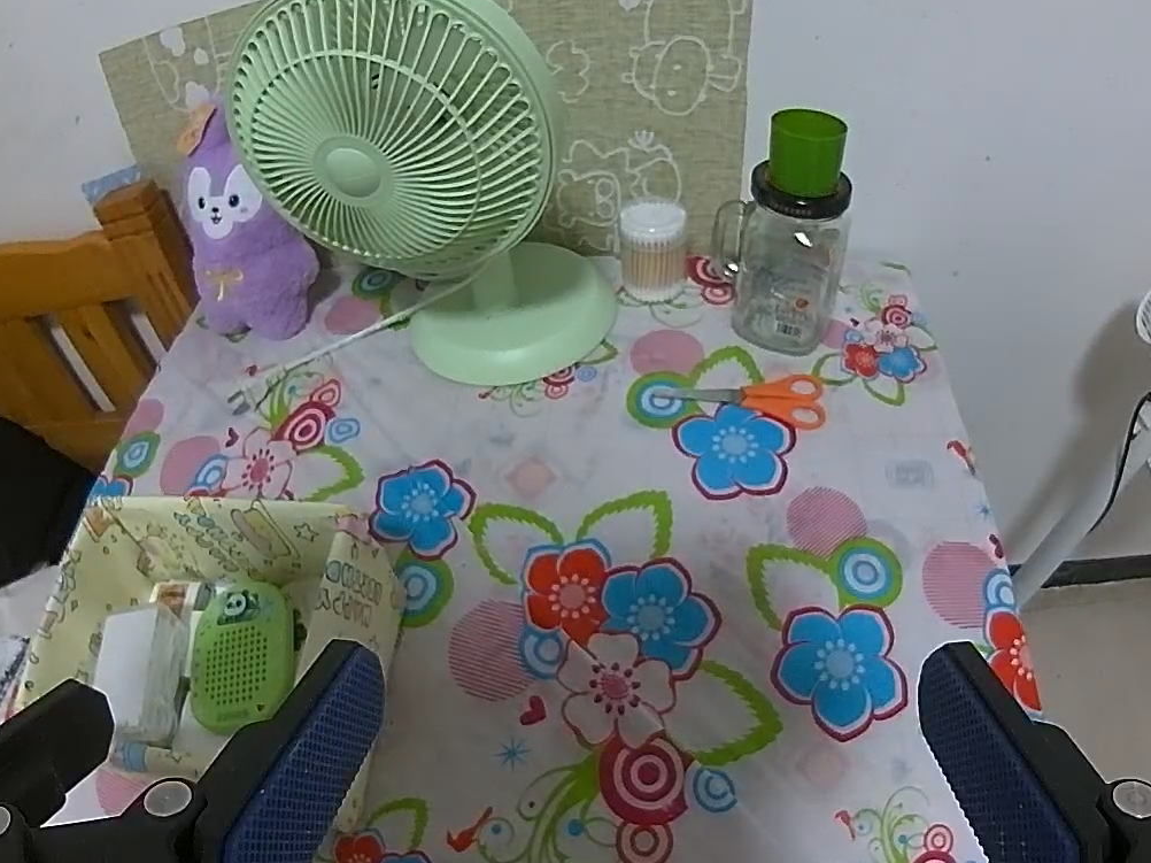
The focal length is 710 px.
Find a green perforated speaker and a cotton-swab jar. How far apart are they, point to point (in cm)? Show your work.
Green perforated speaker: pixel (242, 671), depth ≈ 33.2 cm
Cotton-swab jar: pixel (651, 230), depth ≈ 54.6 cm
Offset across the image ≈ 37.5 cm
Depth offset = 54.6 - 33.2 = 21.4 cm
Distance = √(offset across the image² + depth offset²) = √(37.5² + 21.4²) = 43.2 cm
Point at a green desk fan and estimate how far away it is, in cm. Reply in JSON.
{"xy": [389, 106], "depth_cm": 31.4}
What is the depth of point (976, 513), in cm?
45.3
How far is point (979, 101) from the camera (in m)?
0.52
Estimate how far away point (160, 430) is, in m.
0.51
